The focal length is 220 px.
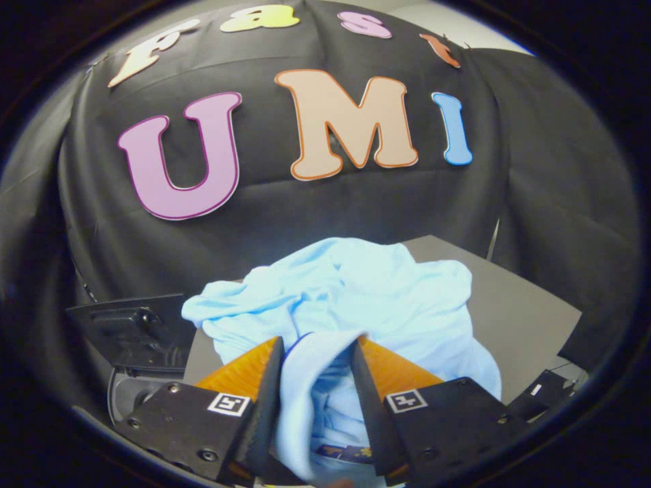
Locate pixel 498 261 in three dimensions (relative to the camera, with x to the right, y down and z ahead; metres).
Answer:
(0.866, 0.087, 0.865)

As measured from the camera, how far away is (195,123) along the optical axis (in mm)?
331

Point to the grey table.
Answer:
(520,318)

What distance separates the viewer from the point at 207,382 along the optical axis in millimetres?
71

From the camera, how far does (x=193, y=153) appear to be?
0.364 meters

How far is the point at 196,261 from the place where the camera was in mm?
460

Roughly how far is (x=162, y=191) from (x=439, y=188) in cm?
70.0

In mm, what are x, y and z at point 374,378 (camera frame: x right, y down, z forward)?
(23, 70, 82)

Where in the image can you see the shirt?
(350, 298)

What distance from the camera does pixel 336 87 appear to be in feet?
1.202

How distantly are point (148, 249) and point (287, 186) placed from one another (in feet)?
1.258

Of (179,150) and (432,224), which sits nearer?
(179,150)

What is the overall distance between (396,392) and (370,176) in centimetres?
48.9

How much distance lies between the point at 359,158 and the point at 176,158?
39.6cm

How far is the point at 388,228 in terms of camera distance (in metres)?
0.553

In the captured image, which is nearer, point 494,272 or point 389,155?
point 494,272

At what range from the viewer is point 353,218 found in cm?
51.6

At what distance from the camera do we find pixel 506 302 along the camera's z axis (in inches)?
7.10

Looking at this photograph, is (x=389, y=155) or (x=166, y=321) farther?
(x=389, y=155)
